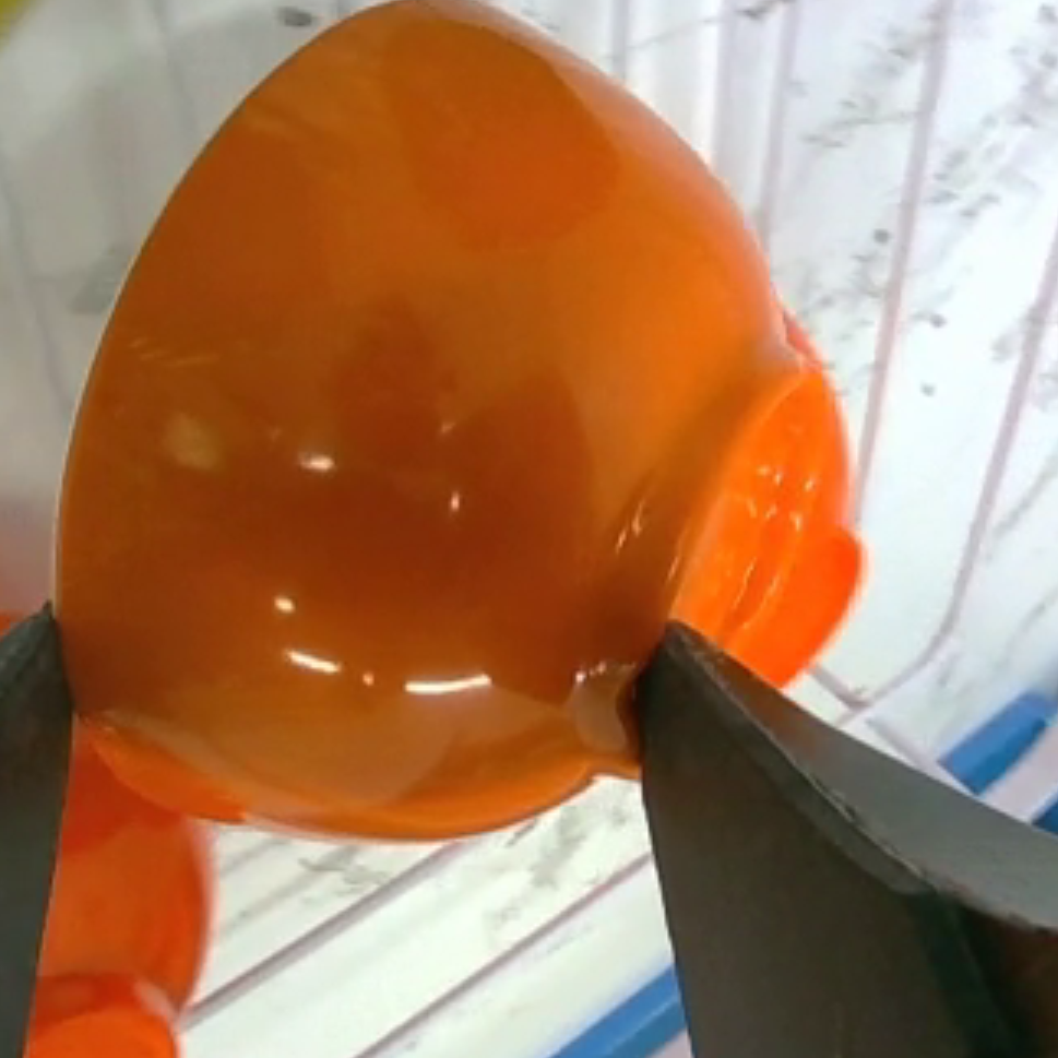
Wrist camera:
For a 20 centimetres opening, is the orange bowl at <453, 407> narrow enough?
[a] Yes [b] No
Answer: a
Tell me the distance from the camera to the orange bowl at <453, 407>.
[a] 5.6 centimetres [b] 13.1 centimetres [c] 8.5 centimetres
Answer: b
